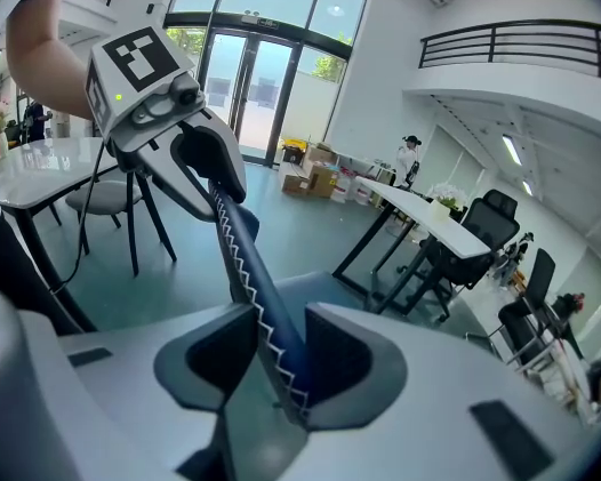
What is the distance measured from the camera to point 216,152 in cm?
16.0

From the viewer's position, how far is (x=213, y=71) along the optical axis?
76.12 inches

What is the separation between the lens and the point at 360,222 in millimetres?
2500

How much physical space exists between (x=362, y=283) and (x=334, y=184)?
6.266 ft

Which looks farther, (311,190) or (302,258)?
(311,190)

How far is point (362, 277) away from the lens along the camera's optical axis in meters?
1.495

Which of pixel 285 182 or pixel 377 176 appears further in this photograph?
pixel 377 176

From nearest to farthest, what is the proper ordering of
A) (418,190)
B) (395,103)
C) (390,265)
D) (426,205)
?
1. (426,205)
2. (390,265)
3. (395,103)
4. (418,190)

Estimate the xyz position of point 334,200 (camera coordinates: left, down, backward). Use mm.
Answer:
(-590, -684, -2901)

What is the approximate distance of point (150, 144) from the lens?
103 millimetres

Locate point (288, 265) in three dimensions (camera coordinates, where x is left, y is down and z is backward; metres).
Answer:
(0.094, 0.201, -1.365)

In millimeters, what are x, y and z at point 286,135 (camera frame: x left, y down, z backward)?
(255, -2055, -2978)

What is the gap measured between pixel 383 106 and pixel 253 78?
254.0 centimetres

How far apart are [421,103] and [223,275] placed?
4654 mm

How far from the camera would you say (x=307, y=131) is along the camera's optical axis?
300.8 cm

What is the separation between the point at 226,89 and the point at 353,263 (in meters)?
3.468

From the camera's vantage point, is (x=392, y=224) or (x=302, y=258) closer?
(x=302, y=258)

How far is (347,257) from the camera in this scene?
1221 mm

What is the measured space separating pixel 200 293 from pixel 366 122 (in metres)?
3.707

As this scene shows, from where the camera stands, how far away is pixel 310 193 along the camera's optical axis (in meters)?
2.789

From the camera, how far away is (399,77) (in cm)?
224.7

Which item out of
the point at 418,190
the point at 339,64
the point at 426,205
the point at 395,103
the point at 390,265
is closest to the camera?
the point at 426,205

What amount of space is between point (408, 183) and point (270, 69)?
330.8cm
